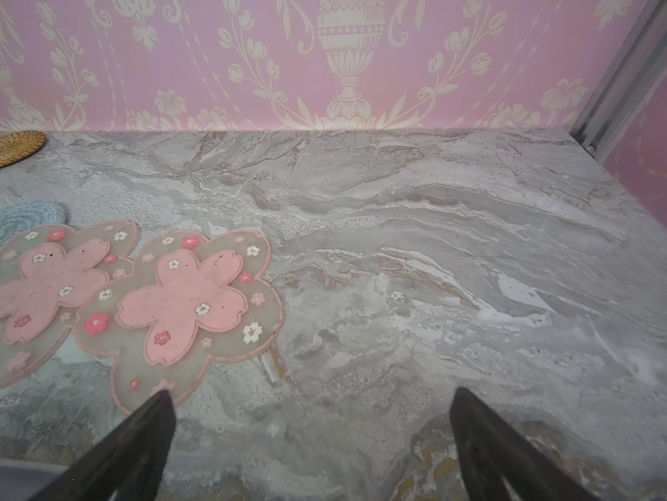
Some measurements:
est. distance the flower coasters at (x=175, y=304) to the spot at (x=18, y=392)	10.5 centimetres.
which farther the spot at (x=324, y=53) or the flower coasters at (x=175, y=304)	The spot at (x=324, y=53).
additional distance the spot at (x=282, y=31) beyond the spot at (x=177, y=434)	18.8 centimetres.
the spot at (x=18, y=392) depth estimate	16.9 centimetres.
